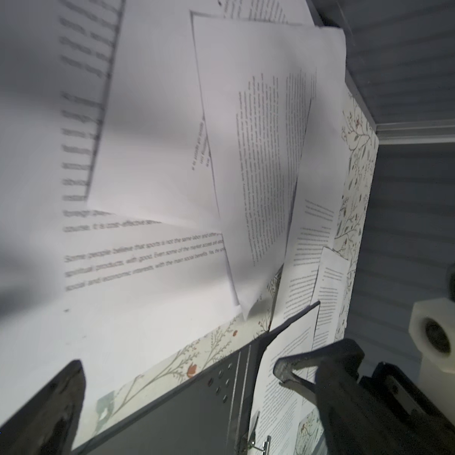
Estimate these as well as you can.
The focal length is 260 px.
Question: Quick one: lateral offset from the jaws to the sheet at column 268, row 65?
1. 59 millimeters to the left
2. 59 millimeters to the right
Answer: 2.

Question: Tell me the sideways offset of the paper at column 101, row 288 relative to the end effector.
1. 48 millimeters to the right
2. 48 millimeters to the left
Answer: 2.

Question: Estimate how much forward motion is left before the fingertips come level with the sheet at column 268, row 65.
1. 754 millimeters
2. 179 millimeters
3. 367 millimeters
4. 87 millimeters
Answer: 2.

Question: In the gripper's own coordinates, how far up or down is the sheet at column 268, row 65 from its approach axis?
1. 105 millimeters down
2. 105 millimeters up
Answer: 2.

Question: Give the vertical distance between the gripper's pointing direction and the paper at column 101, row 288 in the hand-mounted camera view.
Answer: 4 millimeters up.

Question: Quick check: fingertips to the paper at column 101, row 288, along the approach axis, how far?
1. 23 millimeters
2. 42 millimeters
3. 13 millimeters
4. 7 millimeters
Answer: 2.

